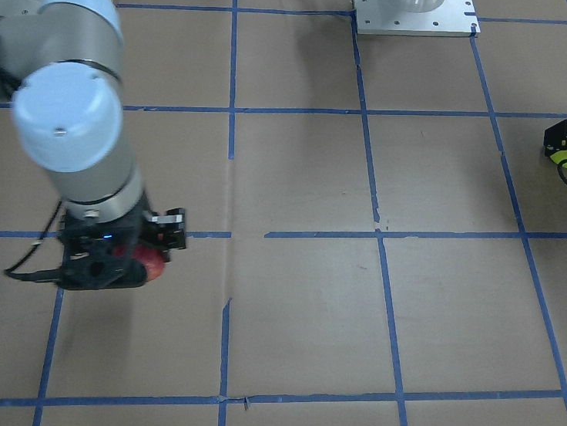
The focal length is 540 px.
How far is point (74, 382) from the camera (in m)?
0.737
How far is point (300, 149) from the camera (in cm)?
94.0
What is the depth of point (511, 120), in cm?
98.7
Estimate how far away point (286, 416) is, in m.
0.725
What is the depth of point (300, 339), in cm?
77.7
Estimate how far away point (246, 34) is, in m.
1.058
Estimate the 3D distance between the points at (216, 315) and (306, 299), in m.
0.137
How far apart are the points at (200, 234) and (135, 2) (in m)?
0.522
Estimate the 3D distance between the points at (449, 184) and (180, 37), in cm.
57.0
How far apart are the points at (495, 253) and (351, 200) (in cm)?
24.2
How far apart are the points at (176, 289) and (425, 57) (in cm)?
63.9
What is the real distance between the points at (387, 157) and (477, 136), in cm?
17.6
